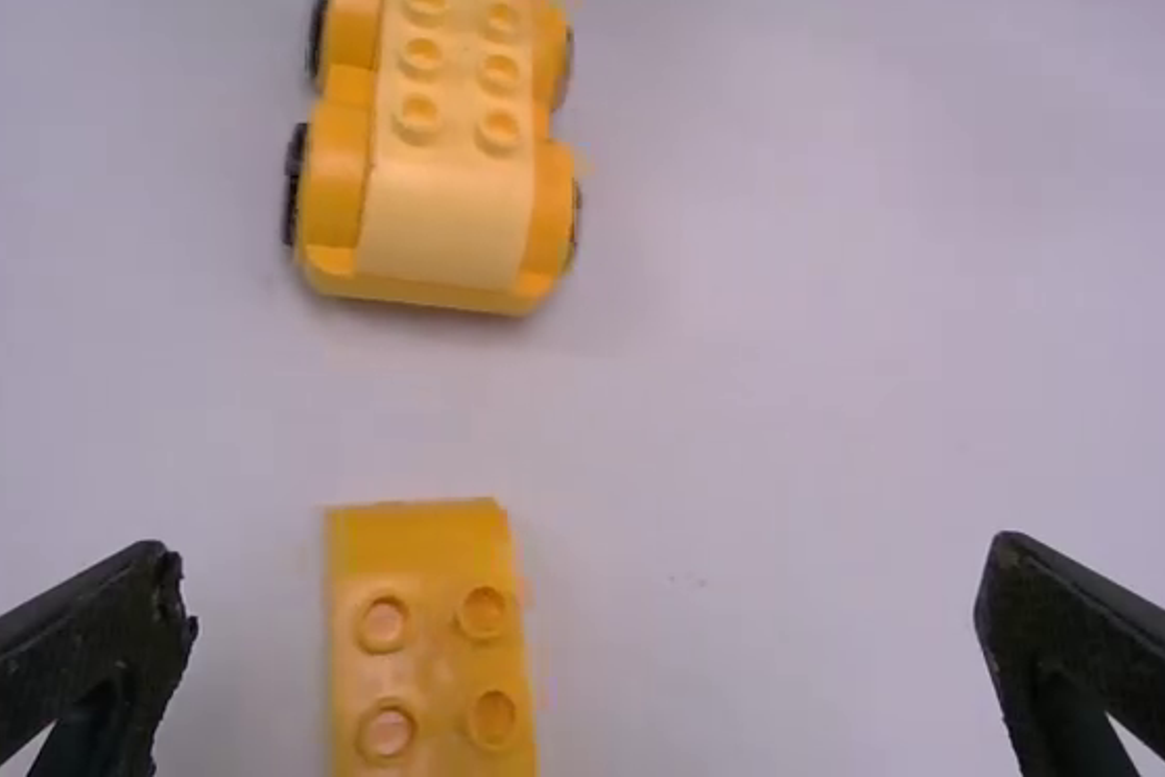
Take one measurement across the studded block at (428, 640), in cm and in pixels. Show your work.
Real size ≈ 3.2 cm
Edges: (331, 644), (525, 637)
Size in the image = √((525 - 331)² + (644 - 637)²) = 194 px
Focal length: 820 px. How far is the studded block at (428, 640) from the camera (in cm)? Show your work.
Distance from the camera = focal length · real size / size in the image = 820 · 3.2 / 194 = 13.5 cm
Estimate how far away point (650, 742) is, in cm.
15.7
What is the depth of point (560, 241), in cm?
17.2
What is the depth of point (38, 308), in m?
0.158
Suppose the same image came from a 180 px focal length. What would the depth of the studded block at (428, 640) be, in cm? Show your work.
Distance from the camera = focal length · real size / size in the image = 180 · 3.2 / 194 = 3.0 cm
